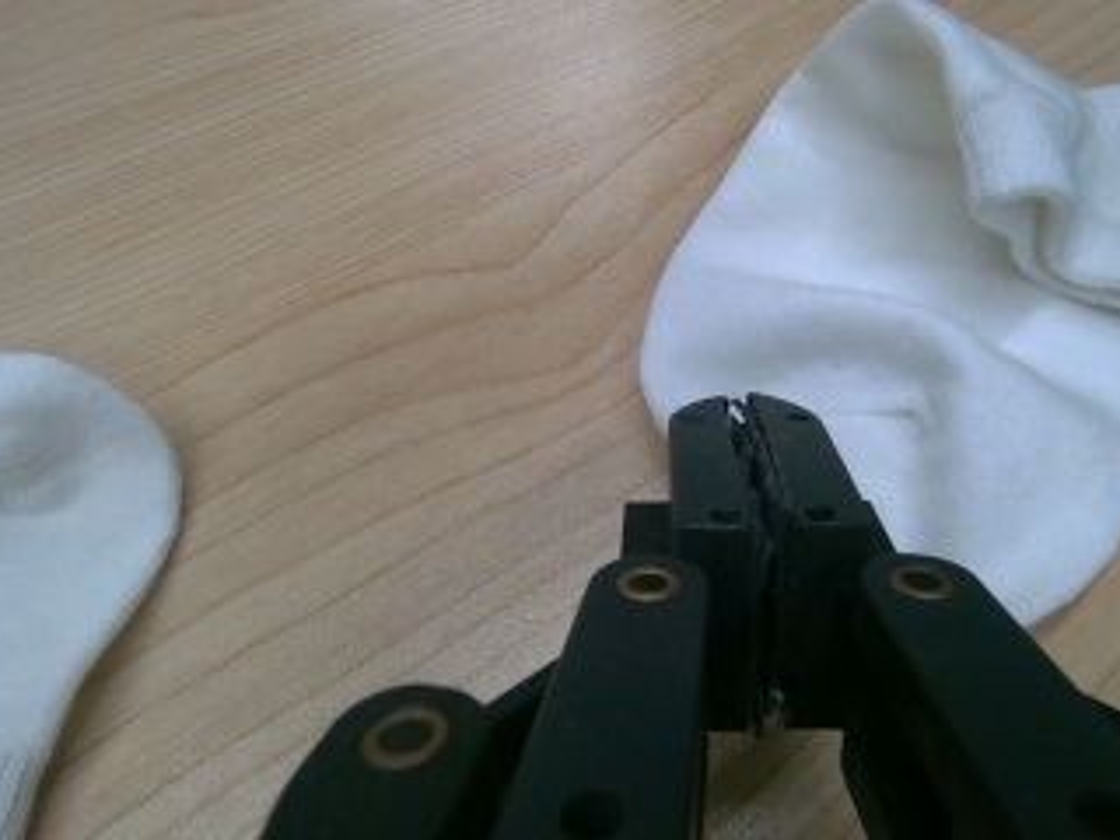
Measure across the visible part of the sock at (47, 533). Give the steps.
Physical span ≈ 5.1 cm
Edge pixels: (47, 358), (47, 757)
Apparent span = 757 - 358 = 399 px
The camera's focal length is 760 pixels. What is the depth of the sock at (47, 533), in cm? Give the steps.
Distance = focal length · physical span / apparent span = 760 · 5.1 / 399 = 9.7 cm
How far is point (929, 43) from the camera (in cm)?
11.4
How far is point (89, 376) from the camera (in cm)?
10.5
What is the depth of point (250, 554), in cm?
10.8
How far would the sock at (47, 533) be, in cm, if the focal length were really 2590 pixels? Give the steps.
Distance = focal length · physical span / apparent span = 2590 · 5.1 / 399 = 33.1 cm
